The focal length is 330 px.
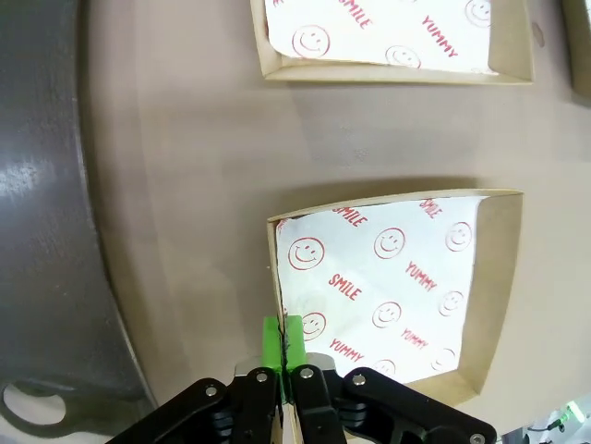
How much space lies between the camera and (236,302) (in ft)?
0.596

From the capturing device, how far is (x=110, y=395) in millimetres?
198

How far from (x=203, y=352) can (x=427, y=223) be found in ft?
0.494

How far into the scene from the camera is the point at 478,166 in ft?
0.544

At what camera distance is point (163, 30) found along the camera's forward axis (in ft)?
0.446

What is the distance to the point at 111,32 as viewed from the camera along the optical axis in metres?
0.133

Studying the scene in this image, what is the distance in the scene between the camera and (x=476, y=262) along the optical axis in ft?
0.575

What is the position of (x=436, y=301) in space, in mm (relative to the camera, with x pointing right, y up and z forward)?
(83, -44, 181)

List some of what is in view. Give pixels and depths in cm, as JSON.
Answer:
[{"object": "dark grey tray", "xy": [36, 186], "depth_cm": 15.0}]

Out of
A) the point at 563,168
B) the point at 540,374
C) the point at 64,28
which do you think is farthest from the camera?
the point at 540,374

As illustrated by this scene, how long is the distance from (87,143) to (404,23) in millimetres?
174

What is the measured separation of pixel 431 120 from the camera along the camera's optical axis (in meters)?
0.157

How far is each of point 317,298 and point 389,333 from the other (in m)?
0.052

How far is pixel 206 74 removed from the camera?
14.5cm

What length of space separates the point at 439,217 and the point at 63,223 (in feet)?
0.683

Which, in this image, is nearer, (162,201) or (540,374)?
(162,201)

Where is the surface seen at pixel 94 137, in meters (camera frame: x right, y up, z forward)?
(-0.105, 0.047, 0.149)
